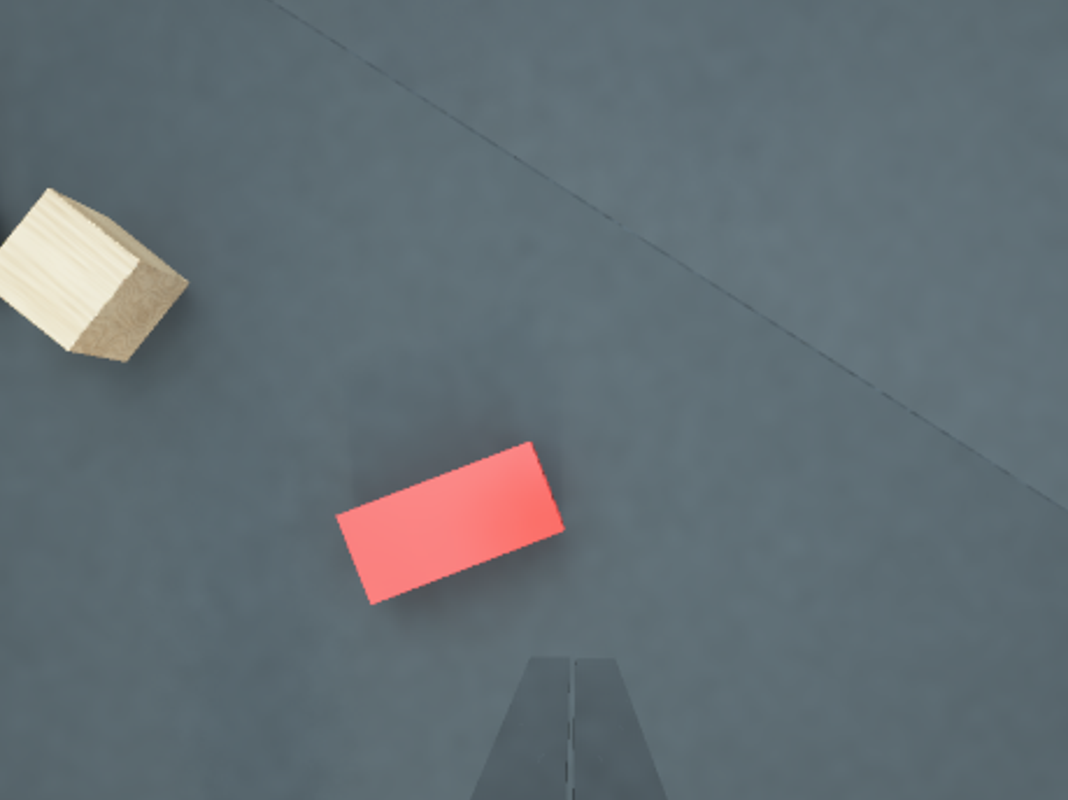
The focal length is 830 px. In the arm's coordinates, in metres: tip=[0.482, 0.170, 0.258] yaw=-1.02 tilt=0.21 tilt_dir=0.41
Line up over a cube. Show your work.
Cube: pixel (82, 277)
Where the gripper would land: (559, 529)
Error right in the image ≈ -0.202 m
Error up in the image ≈ 0.107 m
Image right, in the arm's axes = (cos(yaw), sin(yaw)) = (cos(-1.02), sin(-1.02)) = (0.523, -0.852)
Image up, in the arm's axes = (-sin(yaw), cos(yaw)) = (0.852, 0.523)
Move = error right × image right + error up × image up = -0.202 × (0.523, -0.852) + 0.107 × (0.852, 0.523) = (-0.014, 0.228) m
Target = tip + move = (0.482, 0.170) + (-0.014, 0.228) = (0.468, 0.398) m
Length of the move = √((-0.014)² + 0.228²) = 0.228 m
Lined up before moving (within 0.02 m)? 0.228 ≥ 0.02, so no
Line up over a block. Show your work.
Block: pixel (450, 522)
Where the gripper would land: (559, 529)
Error right in the image ≈ -0.049 m
Error up in the image ≈ 0.006 m
Image right, in the arm's axes = (cos(yaw), sin(yaw)) = (cos(-1.02), sin(-1.02)) = (0.523, -0.852)
Image up, in the arm's axes = (-sin(yaw), cos(yaw)) = (0.852, 0.523)
Move = error right × image right + error up × image up = -0.049 × (0.523, -0.852) + 0.006 × (0.852, 0.523) = (-0.021, 0.045) m
Target = tip + move = (0.482, 0.170) + (-0.021, 0.045) = (0.461, 0.215) m
Length of the move = √((-0.021)² + 0.045²) = 0.050 m
Lined up before moving (within 0.02 m)? 0.050 ≥ 0.02, so no
